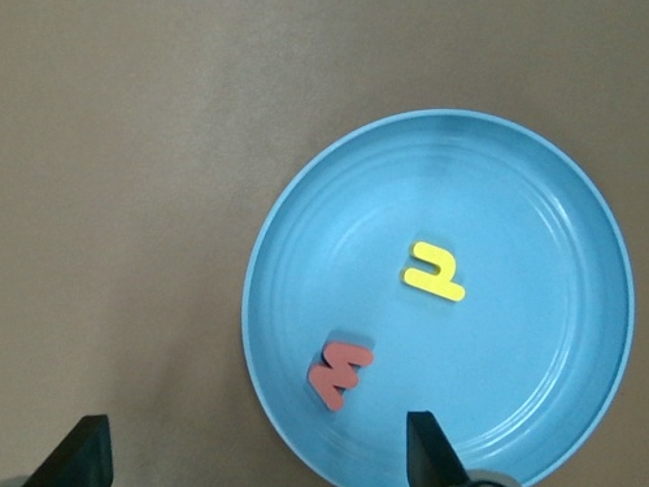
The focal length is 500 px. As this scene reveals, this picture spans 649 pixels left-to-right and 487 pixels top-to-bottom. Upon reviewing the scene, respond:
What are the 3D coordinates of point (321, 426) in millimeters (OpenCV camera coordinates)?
(-2, 93, 257)

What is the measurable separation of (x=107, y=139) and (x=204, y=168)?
0.168ft

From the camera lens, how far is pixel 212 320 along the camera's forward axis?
0.847 feet

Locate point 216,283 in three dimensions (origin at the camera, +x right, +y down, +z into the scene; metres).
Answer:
(-0.056, 0.021, 0.258)

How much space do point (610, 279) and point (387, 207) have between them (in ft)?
0.394

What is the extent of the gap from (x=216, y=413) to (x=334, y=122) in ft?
0.540

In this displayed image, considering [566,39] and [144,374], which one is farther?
[566,39]

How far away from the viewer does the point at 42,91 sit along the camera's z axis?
0.796ft

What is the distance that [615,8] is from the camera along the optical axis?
0.284m

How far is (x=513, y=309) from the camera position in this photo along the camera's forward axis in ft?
0.898

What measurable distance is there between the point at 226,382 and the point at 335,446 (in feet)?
0.211

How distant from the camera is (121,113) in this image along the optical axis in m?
0.248

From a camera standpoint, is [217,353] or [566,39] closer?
[217,353]

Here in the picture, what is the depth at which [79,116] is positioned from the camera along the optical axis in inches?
9.67

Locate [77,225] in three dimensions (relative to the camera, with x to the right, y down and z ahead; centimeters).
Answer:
(-12.6, -0.9, 24.7)

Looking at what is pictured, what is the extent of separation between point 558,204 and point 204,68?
0.197 meters

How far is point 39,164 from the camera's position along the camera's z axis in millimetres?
244

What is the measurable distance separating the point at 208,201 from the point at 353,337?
103 millimetres

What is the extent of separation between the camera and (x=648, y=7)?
0.287 m

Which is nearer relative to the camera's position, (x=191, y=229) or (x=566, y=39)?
(x=191, y=229)

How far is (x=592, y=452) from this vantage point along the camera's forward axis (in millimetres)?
291
